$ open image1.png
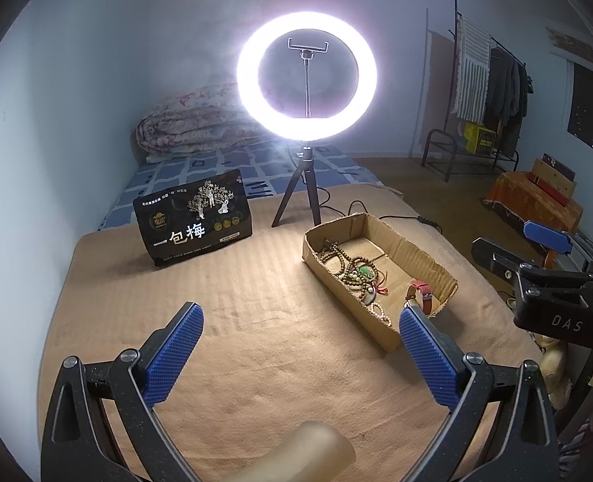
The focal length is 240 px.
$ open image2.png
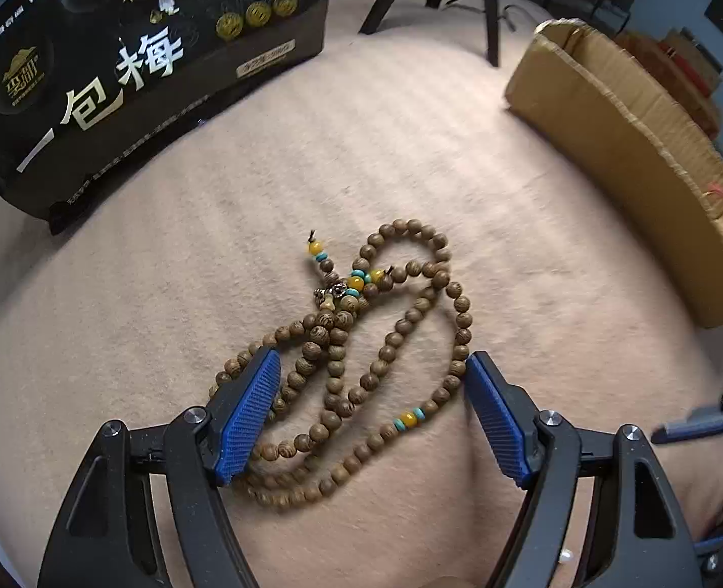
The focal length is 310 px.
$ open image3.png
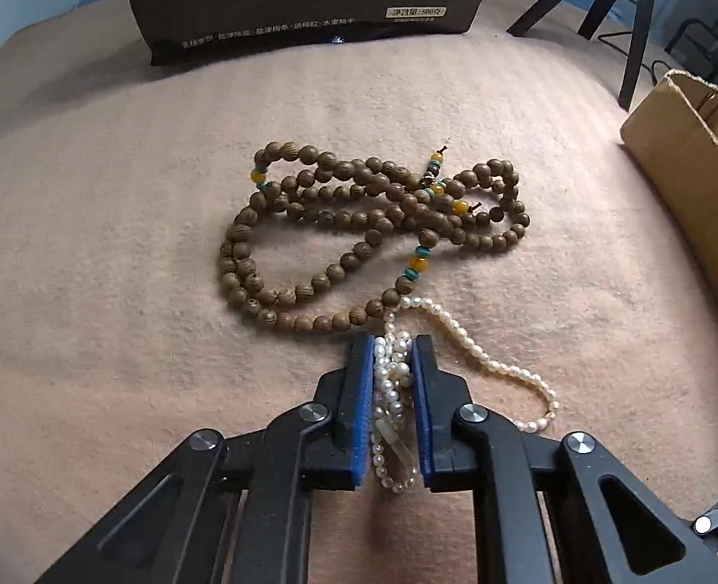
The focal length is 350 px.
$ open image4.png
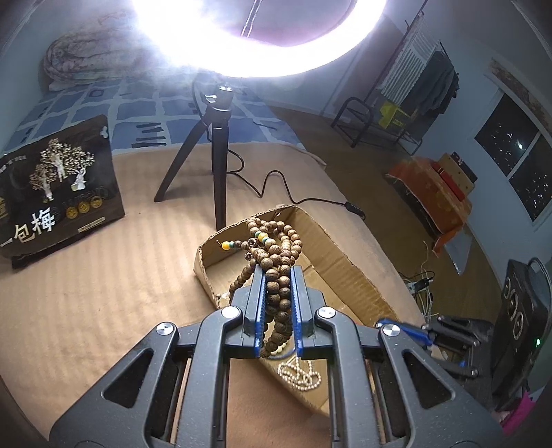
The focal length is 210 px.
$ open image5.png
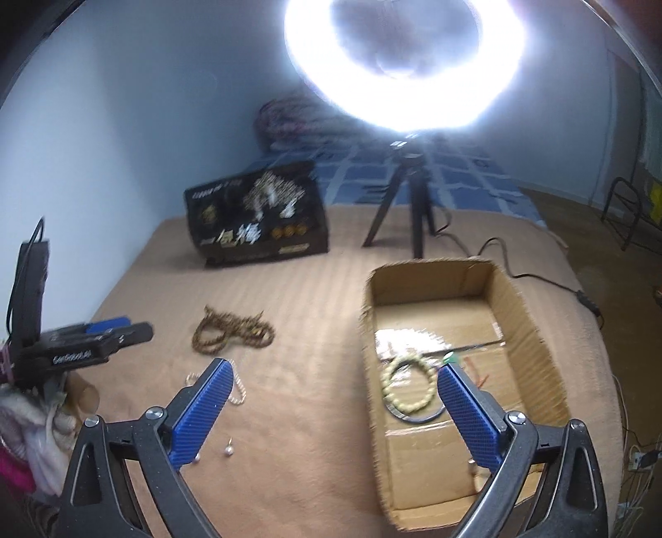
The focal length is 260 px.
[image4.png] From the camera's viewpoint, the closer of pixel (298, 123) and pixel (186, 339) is pixel (186, 339).
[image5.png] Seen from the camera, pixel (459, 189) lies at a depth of fifty-seven centimetres.
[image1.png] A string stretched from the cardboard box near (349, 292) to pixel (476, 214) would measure one hundred fifty-one centimetres.
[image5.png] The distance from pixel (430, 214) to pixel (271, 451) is forty centimetres.
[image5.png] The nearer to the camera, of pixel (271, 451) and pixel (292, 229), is pixel (271, 451).
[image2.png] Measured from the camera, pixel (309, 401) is eleven centimetres away.
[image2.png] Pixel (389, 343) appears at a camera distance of twelve centimetres.
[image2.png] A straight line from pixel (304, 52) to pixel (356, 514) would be twenty-seven centimetres long.
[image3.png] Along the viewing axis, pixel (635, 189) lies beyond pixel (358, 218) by three centimetres.
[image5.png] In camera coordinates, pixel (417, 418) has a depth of twenty-one centimetres.
